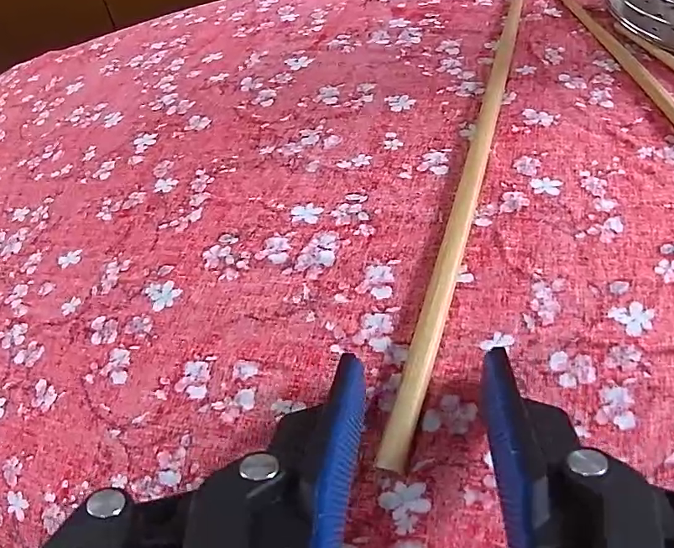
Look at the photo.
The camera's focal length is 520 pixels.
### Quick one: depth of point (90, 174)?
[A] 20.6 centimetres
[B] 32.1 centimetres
A

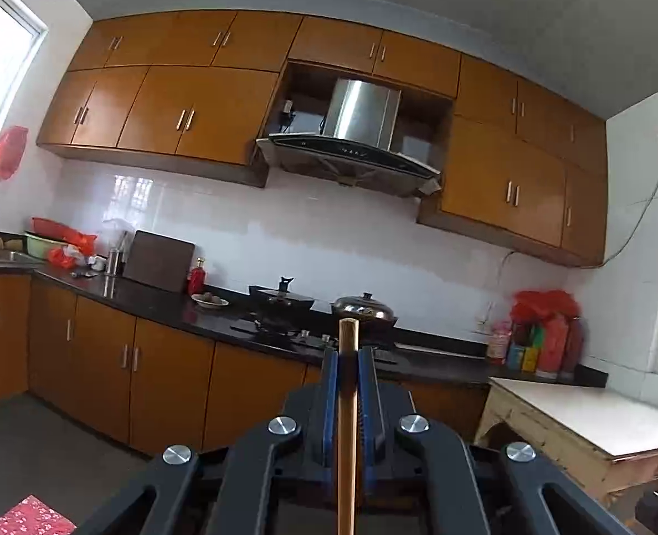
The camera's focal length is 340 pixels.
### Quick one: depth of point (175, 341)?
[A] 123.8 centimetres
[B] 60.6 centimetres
A

